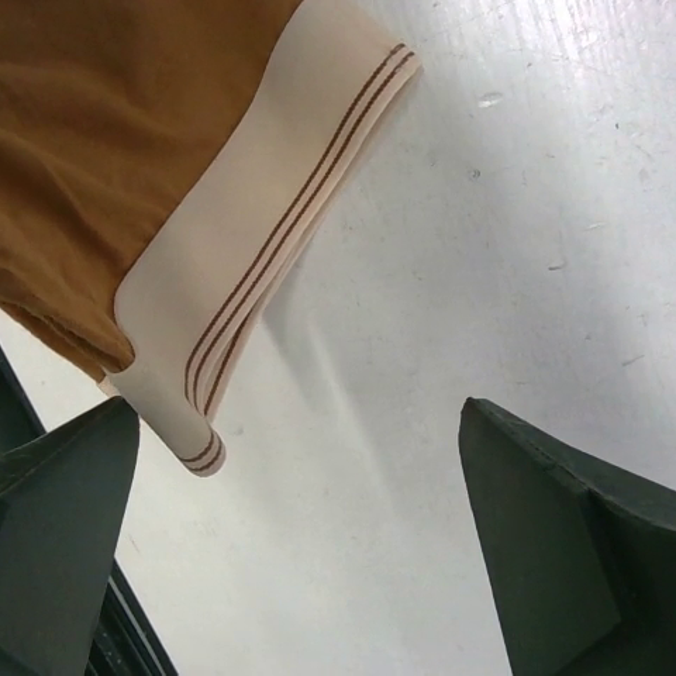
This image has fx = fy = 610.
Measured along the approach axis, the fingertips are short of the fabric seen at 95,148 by 61 mm.
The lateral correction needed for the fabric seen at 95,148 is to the left.
